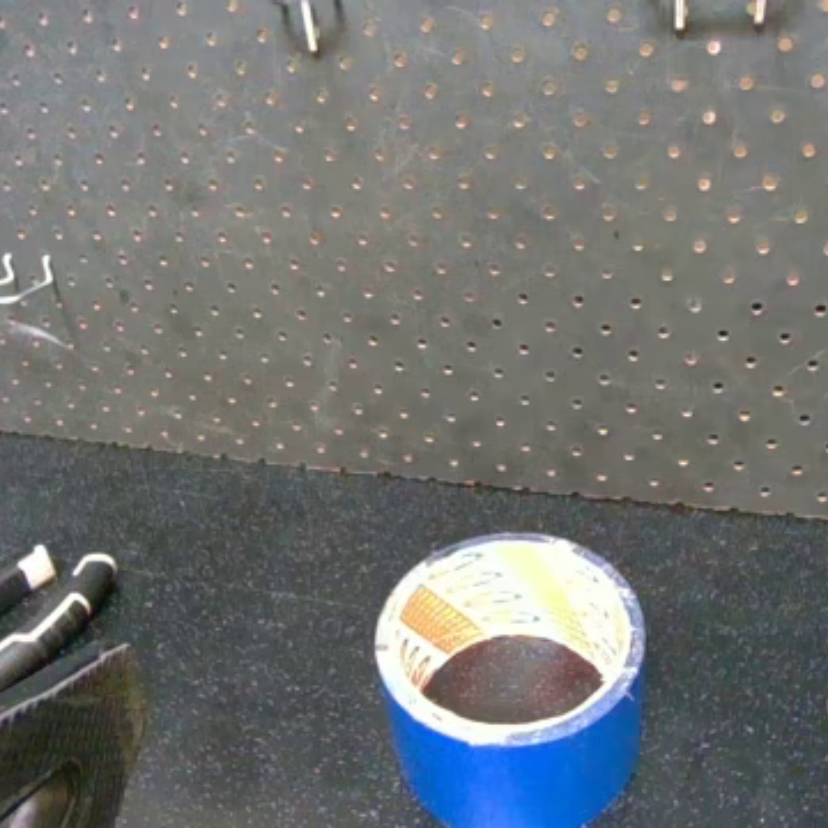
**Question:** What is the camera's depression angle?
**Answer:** 29 deg

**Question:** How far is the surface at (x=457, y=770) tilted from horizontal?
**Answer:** 89 deg

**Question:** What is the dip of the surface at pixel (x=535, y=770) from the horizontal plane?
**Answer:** 89 deg

